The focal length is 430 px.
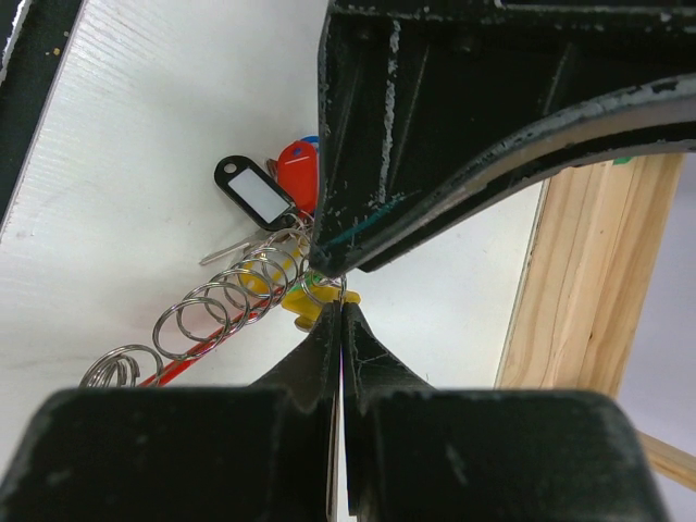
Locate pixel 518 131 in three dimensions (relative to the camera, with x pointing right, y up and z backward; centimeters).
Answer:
(3.7, 2.8, -9.1)

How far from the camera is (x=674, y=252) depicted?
60.0cm

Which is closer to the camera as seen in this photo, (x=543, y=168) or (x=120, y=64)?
(x=543, y=168)

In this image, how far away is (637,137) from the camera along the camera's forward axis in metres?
0.090

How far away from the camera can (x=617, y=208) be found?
538mm

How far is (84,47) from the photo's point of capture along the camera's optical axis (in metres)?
0.165

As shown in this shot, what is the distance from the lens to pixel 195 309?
0.218 metres

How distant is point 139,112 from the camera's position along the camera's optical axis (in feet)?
0.597

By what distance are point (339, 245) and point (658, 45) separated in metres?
0.087

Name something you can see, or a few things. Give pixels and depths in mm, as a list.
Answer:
- black tag (252, 196): 207 mm
- red tag (296, 175): 219 mm

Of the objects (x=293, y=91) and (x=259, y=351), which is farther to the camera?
(x=259, y=351)

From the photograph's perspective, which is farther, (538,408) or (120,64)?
(120,64)

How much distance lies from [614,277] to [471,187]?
22.14 inches

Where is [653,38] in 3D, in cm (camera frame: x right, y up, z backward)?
(5.1, 3.7, -7.0)

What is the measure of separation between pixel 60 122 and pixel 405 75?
0.142 meters

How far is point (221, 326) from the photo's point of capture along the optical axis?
0.227 metres

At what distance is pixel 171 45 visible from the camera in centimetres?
18.4

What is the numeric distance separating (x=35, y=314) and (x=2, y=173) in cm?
5.8
